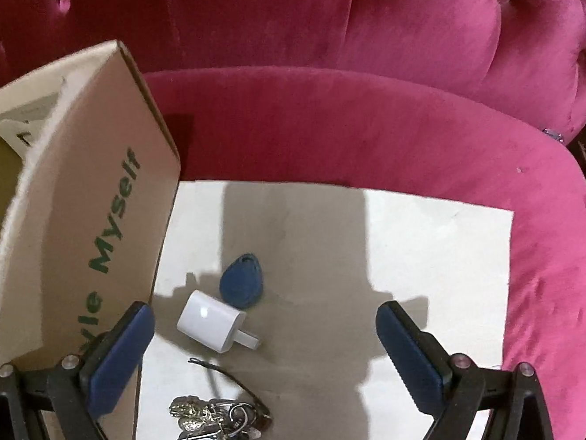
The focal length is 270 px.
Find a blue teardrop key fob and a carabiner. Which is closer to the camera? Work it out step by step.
Blue teardrop key fob: at (243, 281), depth ~ 16.1 cm
Carabiner: at (215, 422), depth ~ 13.3 cm
Depths: 13.3 < 16.1
Closer: carabiner
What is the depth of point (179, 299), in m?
0.166
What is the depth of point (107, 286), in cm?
11.8
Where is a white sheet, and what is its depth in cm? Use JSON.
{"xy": [426, 250], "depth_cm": 15.3}
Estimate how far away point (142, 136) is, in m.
0.137
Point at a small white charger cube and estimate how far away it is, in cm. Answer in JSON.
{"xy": [210, 321], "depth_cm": 13.6}
